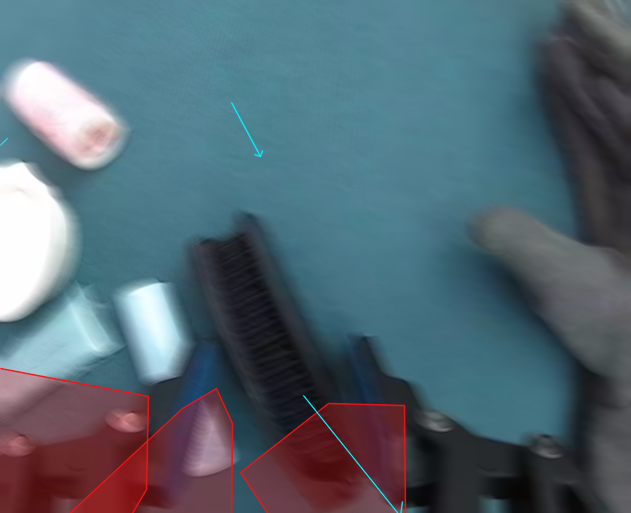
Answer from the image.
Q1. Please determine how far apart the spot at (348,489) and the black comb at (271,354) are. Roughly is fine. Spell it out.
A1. five centimetres

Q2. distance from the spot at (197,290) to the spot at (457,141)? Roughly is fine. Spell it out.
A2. twelve centimetres

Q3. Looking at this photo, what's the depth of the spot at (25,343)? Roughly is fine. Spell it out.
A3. thirteen centimetres

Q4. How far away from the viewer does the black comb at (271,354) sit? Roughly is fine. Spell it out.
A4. twelve centimetres

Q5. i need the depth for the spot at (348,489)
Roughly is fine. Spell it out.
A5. eleven centimetres

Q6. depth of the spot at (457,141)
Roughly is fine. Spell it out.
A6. fourteen centimetres

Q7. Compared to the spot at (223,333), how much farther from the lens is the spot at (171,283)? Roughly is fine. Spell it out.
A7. two centimetres

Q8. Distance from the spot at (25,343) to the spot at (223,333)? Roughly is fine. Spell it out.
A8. ten centimetres

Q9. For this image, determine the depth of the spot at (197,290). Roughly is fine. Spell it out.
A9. fourteen centimetres

